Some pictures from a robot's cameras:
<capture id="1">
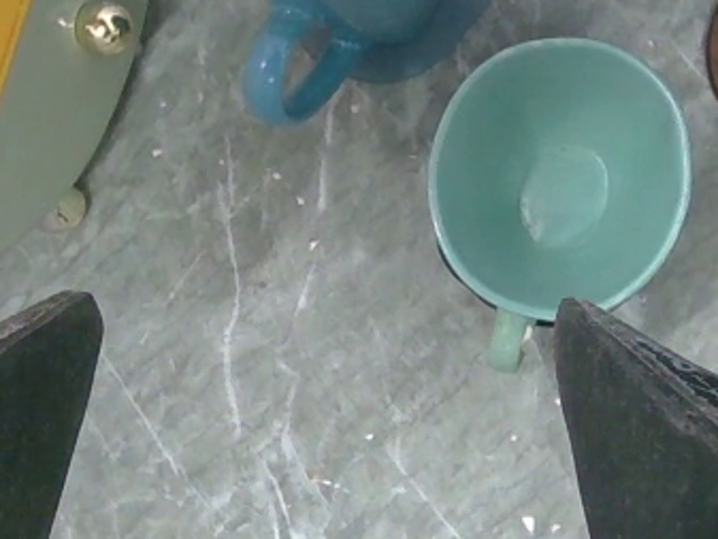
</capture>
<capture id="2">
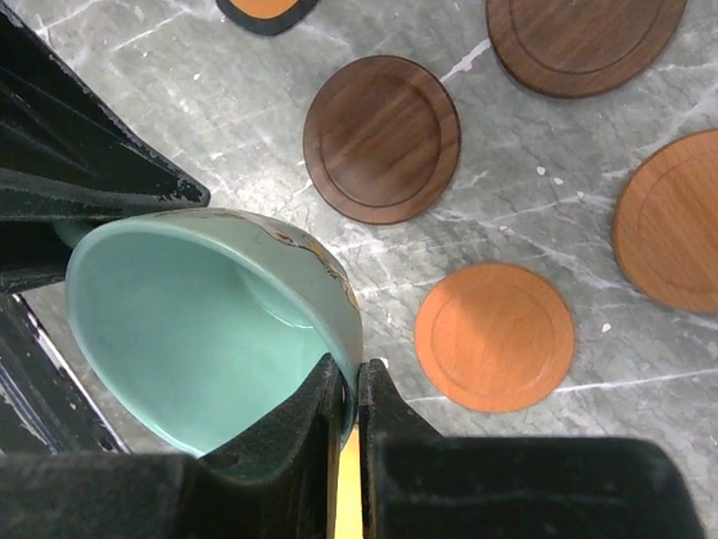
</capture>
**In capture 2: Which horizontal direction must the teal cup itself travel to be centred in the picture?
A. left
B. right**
B

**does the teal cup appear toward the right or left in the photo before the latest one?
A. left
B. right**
B

